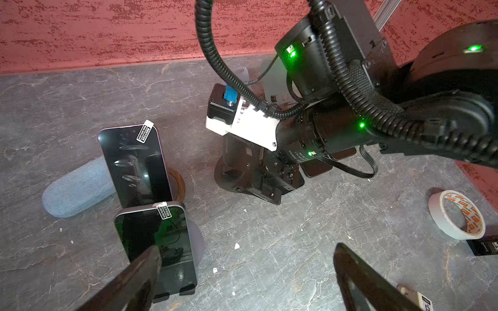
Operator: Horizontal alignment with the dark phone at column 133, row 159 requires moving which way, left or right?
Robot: left
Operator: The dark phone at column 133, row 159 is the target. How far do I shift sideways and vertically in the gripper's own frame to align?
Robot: 0.155 m left and 0.027 m down
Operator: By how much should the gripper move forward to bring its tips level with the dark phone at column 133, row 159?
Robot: ~0.156 m
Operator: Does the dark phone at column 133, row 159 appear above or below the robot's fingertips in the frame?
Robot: above
